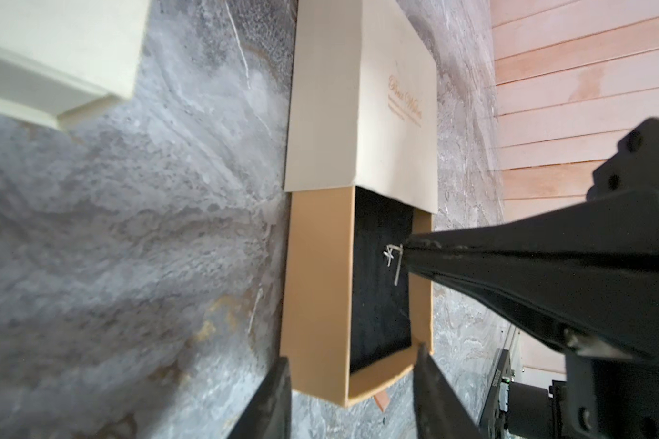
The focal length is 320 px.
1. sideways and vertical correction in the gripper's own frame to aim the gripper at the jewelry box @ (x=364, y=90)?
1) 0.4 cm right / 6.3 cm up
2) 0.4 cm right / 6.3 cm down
1) 0.4 cm right / 6.3 cm up
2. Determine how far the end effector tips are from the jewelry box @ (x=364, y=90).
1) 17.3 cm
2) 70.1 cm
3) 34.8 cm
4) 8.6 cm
4) 8.6 cm
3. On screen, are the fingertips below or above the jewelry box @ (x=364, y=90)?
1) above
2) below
2) below
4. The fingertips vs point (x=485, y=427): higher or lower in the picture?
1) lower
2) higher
2) higher
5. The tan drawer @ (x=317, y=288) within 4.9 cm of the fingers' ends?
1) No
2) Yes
2) Yes
